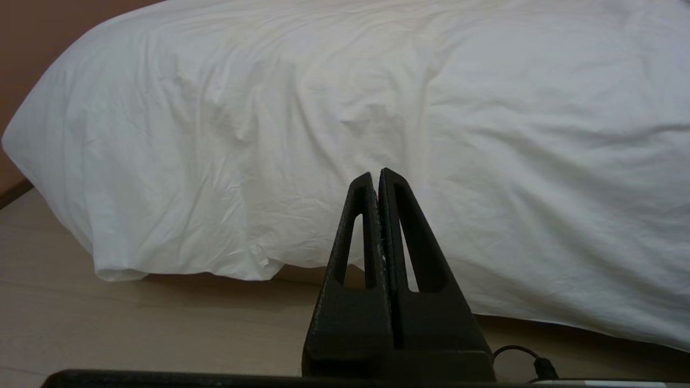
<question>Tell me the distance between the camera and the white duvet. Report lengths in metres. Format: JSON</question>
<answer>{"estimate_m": 0.465}</answer>
